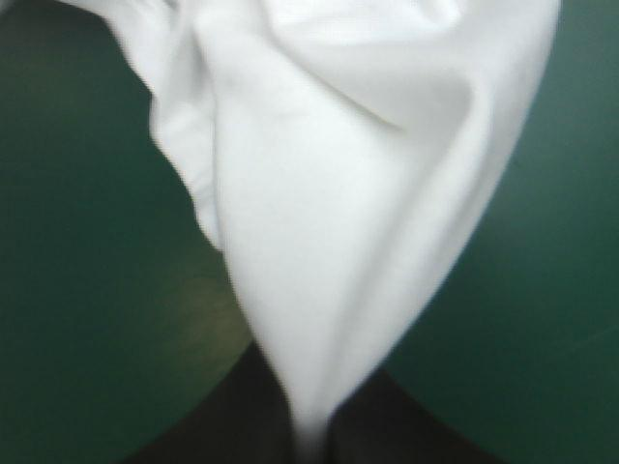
**Give me the range from the camera to pixel (546, 130).
(A) 6.9 in
(B) 4.4 in**
A

**Which sits closer to the camera, pixel (304, 415) or pixel (137, 134), in this frame?
(A) pixel (137, 134)
(B) pixel (304, 415)**
B

**What's the range from the camera to pixel (615, 241)?
(A) 7.0 in
(B) 4.4 in**
A

**How far off is pixel (116, 122) from whoever took this picture?
(A) 7.8 in
(B) 15.0 in**
A

**Could you estimate how far pixel (115, 74) is from the camera?
(A) 3.7 in
(B) 1.7 in
(C) 0.8 in
(D) 7.7 in**
D

**Distance of pixel (576, 131) from the lens?
(A) 6.9 in
(B) 14.1 in**
A

**Using depth, how far is pixel (546, 130) from pixel (576, 131)?**
0.4 in

